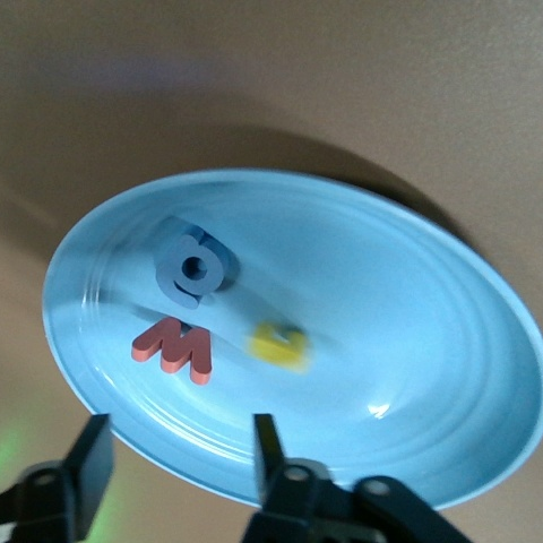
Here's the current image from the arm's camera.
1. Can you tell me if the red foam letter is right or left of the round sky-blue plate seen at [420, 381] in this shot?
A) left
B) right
A)
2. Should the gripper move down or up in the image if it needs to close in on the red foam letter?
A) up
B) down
A)
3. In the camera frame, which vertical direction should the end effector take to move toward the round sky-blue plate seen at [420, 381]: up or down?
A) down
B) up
B)
